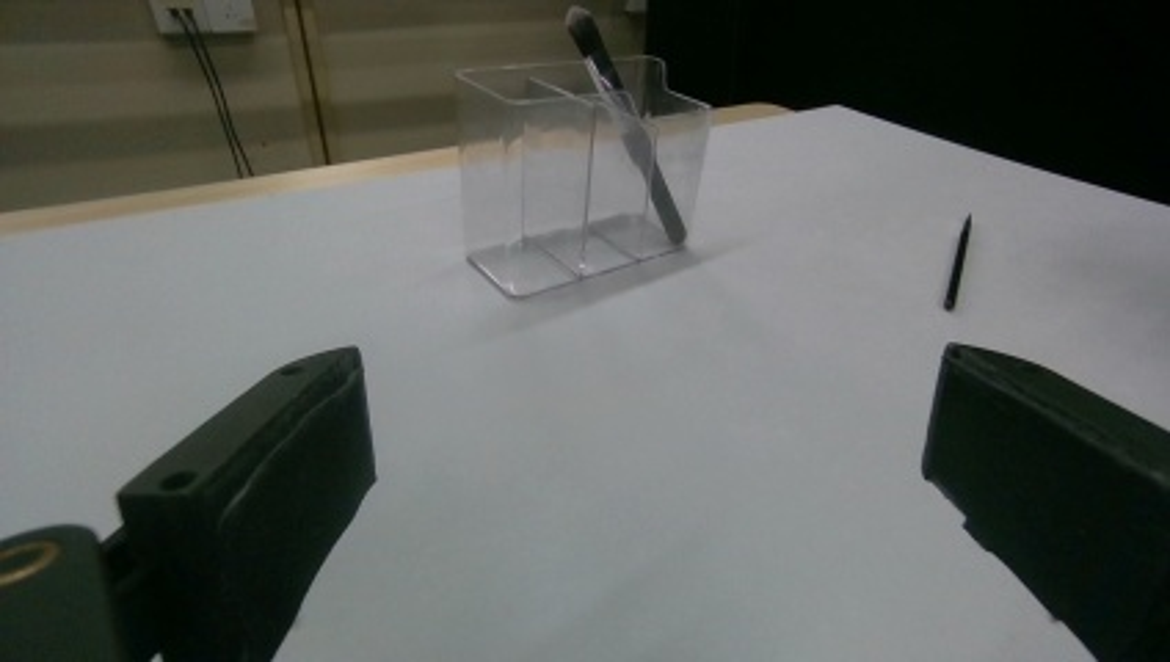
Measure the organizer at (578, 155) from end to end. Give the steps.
Actual size ≈ 13.2 cm
Opposite edges: (461, 184), (700, 169)
Size in the image = √((700 − 461)² + (184 − 169)²) = 239 px
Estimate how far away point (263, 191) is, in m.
0.45
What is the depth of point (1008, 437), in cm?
7.8
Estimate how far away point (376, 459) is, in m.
0.22
